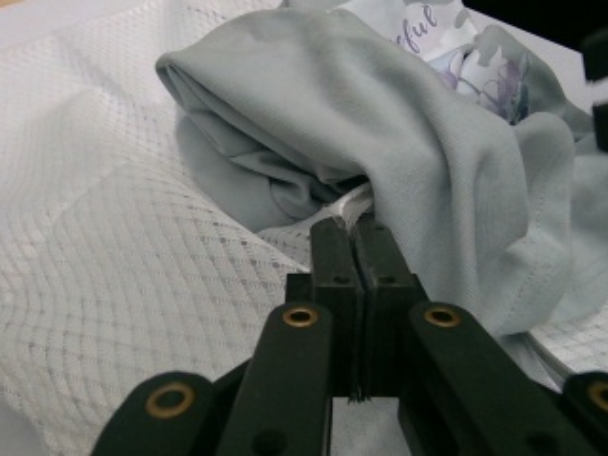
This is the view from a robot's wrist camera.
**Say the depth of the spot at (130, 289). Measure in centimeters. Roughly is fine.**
18 centimeters

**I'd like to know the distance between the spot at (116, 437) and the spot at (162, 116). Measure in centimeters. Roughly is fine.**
22 centimeters

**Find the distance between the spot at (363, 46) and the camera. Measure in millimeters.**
144 millimeters

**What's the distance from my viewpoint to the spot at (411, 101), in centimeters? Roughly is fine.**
14 centimeters

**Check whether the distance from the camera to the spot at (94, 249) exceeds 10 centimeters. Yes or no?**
yes

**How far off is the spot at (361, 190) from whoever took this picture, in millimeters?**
127 millimeters

